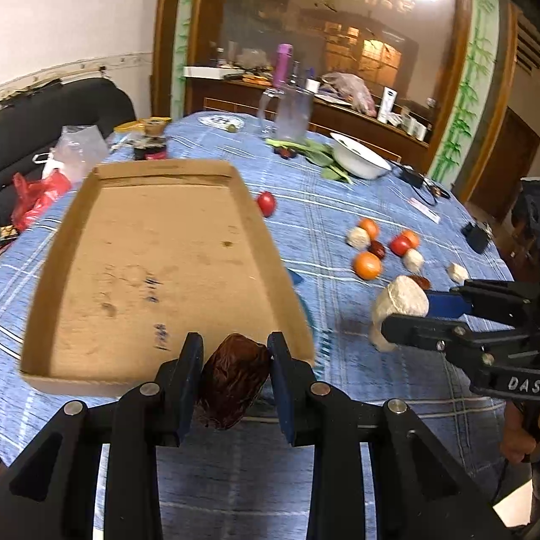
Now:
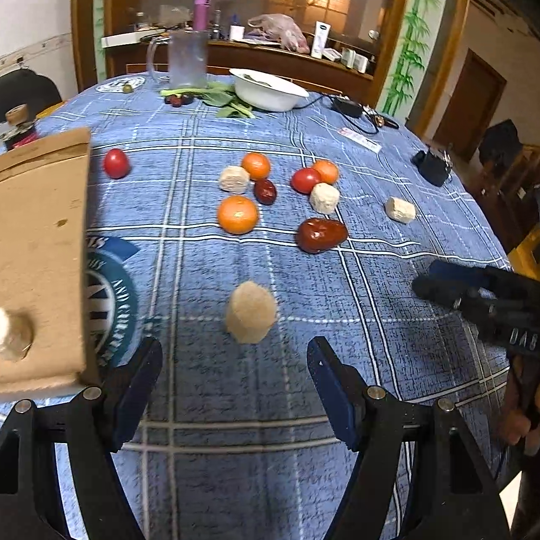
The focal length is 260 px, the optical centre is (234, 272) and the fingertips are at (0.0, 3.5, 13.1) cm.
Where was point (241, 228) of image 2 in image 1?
[371, 276]
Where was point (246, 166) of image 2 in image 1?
[365, 228]
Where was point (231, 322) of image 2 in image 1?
[375, 338]
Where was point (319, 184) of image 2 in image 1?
[410, 249]
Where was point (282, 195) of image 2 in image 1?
[386, 254]
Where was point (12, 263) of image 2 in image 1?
[180, 268]
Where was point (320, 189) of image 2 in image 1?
[411, 253]
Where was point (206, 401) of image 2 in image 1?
[365, 388]
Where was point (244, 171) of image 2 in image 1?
[365, 233]
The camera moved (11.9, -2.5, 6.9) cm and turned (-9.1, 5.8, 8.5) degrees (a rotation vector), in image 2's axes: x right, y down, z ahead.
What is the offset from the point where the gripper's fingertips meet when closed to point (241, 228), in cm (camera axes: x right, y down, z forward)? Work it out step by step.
Same point in image 1: (371, 276)
Lens distortion: too large to triangulate
Depth by eye: about 20.6 cm
Right of the camera = (x - centre x) * depth / focal length = (241 - 234) * 20.6 / 260 = 0.6 cm
Down from the camera = (y - centre y) * depth / focal length = (228 - 272) * 20.6 / 260 = -3.5 cm
From the fingertips = (right, down, depth) - fingertips = (0.6, -3.5, 20.6) - (0.0, 3.5, 13.1) = (0.6, -7.0, 7.5) cm
Would the fingertips close on that exact spot? no
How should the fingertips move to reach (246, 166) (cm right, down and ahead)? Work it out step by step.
Same point in image 1: (365, 228)
Lens distortion: too large to triangulate
Depth by eye: about 25.5 cm
Right of the camera: about 1.2 cm
Down from the camera: about -11.1 cm
From the fingertips = (right, down, depth) - fingertips = (1.2, -11.1, 25.5) - (0.0, 3.5, 13.1) = (1.2, -14.6, 12.4) cm
Would the fingertips close on that exact spot? no
